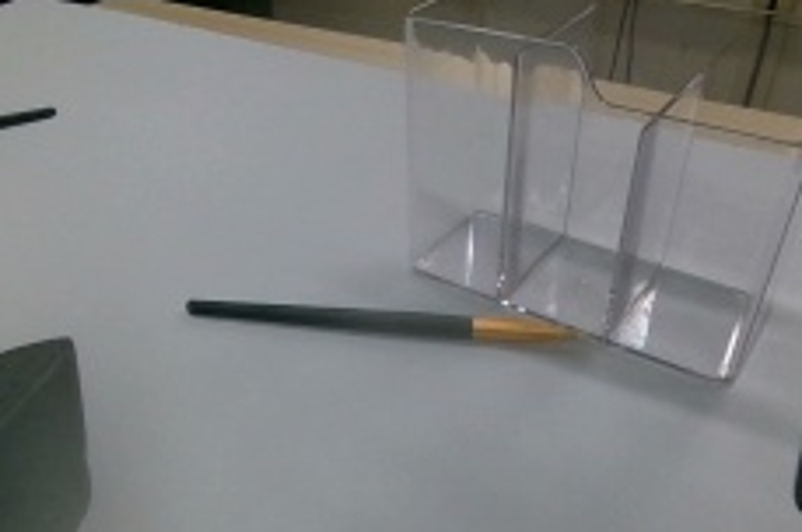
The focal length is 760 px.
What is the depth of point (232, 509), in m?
0.216
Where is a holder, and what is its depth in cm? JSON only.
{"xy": [621, 113], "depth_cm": 21.6}
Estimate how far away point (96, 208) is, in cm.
35.6
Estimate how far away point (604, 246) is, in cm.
24.3
